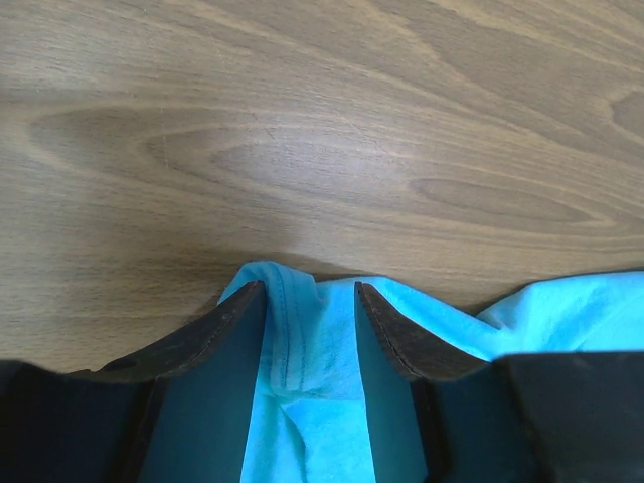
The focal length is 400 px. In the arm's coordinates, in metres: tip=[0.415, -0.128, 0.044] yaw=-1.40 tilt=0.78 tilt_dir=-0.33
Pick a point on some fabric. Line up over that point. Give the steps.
Fabric: pixel (307, 435)
Spot straight below the gripper: (297, 281)
Offset right in the image ≈ 0.008 m
Offset up in the image ≈ -0.084 m
Image right, in the arm's axes = (cos(yaw), sin(yaw)) = (cos(-1.40), sin(-1.40)) = (0.170, -0.985)
Image up, in the arm's axes = (-sin(yaw), cos(yaw)) = (0.985, 0.170)
Move = offset right * image right + offset up * image up = 0.008 * (0.170, -0.985) + (-0.084) * (0.985, 0.170) = (-0.081, -0.022) m
New position = tip + move = (0.415, -0.128) + (-0.081, -0.022) = (0.334, -0.150) m
Length of the move = sqrt((-0.081)^2 + (-0.022)^2) = 0.084 m
Already lined up (within 0.02 m)? 0.084 >= 0.02, so no
